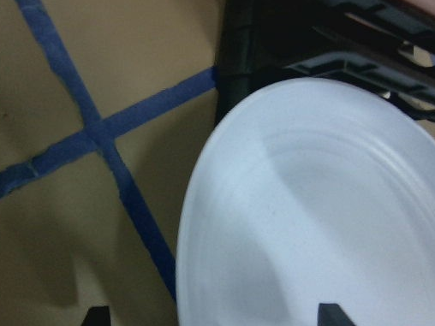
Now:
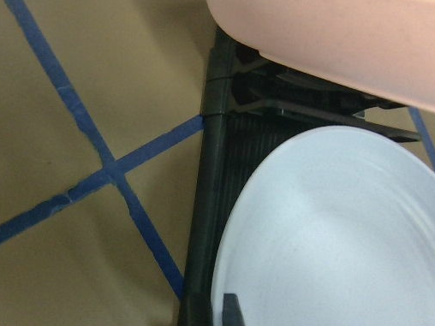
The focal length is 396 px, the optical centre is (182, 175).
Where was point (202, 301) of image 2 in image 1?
on the gripper
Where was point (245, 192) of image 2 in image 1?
moved
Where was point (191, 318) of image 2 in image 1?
on the gripper
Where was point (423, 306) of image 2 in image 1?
out of view
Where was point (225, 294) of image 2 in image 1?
on the gripper
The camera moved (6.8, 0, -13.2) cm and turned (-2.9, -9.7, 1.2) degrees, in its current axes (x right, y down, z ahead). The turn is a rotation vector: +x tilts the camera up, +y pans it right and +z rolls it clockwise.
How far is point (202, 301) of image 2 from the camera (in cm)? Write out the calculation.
Match in image 1: it moves with the camera, so can't triangulate
Depth by eye ≈ 15.0 cm
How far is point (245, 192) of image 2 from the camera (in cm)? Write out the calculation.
Match in image 1: it moved, so can't triangulate
Depth by eye ≈ 17.5 cm
